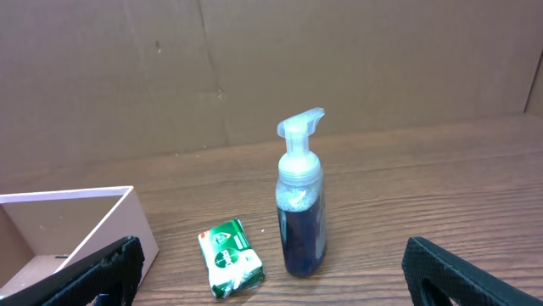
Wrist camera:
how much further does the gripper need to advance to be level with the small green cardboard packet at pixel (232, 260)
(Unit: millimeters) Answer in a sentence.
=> The approach depth from the fingertips to the small green cardboard packet at pixel (232, 260) is about 150 mm.
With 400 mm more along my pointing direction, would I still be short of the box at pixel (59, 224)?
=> no
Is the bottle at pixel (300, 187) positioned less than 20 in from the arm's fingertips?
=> yes
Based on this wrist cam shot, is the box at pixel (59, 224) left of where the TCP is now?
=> yes
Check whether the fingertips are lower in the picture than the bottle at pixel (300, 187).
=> Yes.
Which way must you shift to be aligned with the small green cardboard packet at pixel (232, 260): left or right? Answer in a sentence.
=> Horizontally, the small green cardboard packet at pixel (232, 260) is offset from the gripper to the left.
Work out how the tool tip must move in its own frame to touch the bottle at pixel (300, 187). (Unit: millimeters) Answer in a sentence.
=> Using the gripper's own axes, the move from the fingertips to the bottle at pixel (300, 187) is 29 mm to the right, 69 mm down and 154 mm forward.
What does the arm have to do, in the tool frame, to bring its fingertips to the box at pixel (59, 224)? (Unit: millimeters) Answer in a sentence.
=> The hand-frame displacement from the fingertips to the box at pixel (59, 224) is 272 mm to the left, 160 mm down and 207 mm forward.
